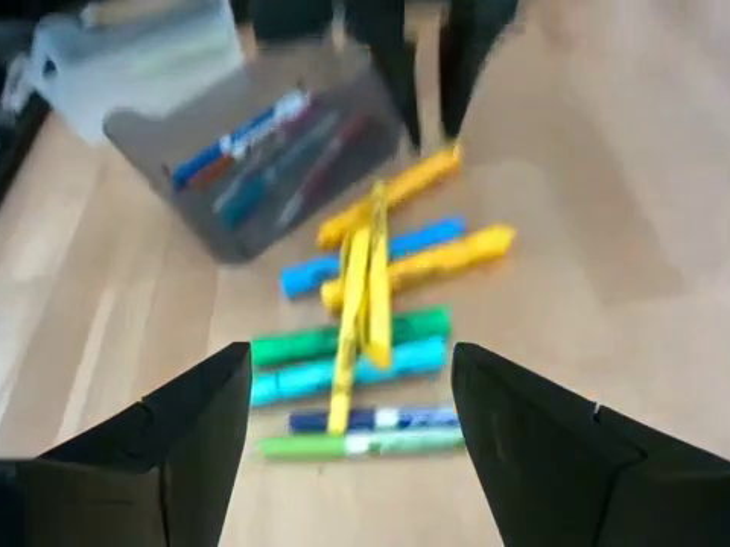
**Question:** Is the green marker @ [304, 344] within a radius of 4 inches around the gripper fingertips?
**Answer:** No.

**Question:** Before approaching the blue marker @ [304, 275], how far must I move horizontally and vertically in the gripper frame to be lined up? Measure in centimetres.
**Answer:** Left by 1.5 centimetres, down by 4.9 centimetres.

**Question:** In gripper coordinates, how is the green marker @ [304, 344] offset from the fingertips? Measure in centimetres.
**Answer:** Left by 1.4 centimetres, down by 7.5 centimetres, forward by 15.5 centimetres.

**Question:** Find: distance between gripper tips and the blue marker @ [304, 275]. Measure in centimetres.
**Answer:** 20.5 centimetres.

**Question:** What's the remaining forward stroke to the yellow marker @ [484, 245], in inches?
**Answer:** 7.4 inches.

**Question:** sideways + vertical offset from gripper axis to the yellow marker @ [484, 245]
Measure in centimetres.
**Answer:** Right by 9.2 centimetres, down by 2.6 centimetres.

